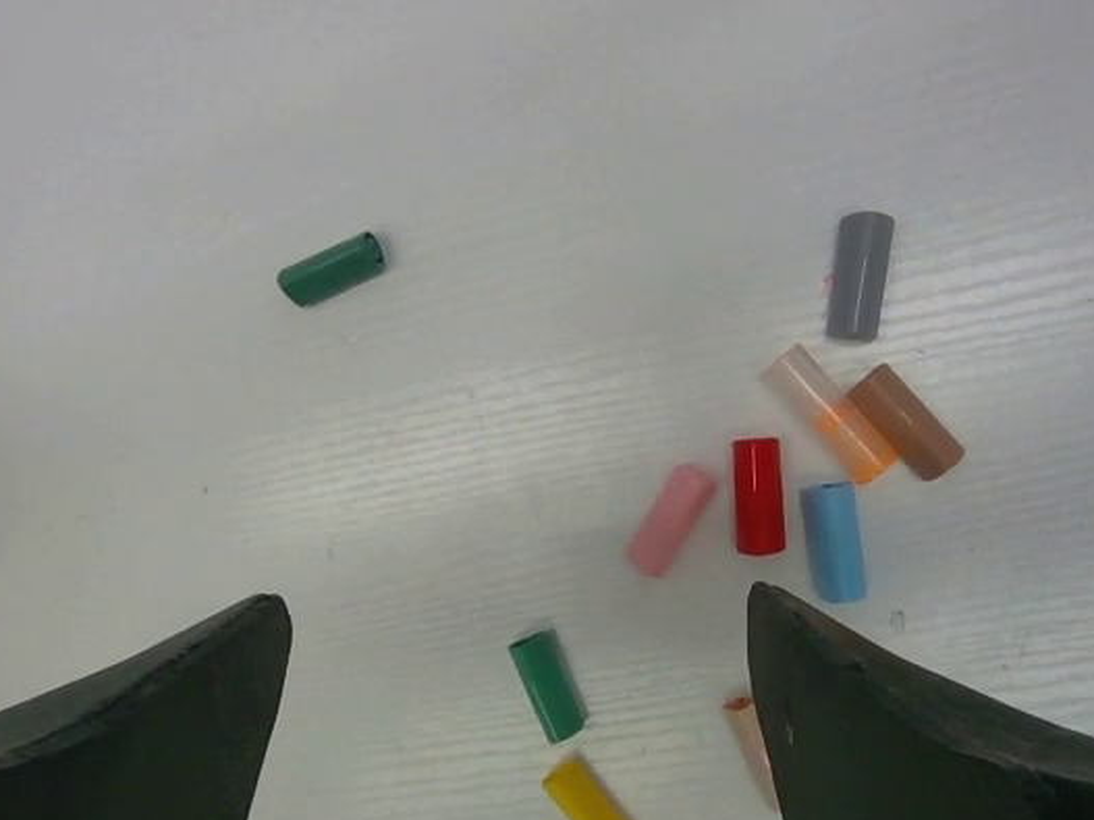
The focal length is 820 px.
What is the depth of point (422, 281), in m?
0.240
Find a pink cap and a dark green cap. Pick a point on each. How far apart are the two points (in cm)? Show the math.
Pink cap: pixel (686, 497), depth ~ 22.2 cm
Dark green cap: pixel (353, 260), depth ~ 23.8 cm
Difference across the image ~ 11.6 cm
Depth difference = 23.8 - 22.2 = 1.6 cm
Total distance = sqrt(difference across the image**2 + depth difference**2) = sqrt(11.6**2 + 1.6**2) = 11.7 cm
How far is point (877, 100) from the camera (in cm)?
20.3
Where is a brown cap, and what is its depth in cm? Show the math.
Pixel: (924, 445)
Opposite edges: (865, 379), (947, 470)
Apparent size = sqrt((947 - 865)**2 + (470 - 379)**2) = 122 px
True size ~ 3.0 cm
Distance from the camera = focal length * true size / apparent size = 820 * 3.0 / 122 = 20.2 cm
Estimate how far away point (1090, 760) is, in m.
0.072
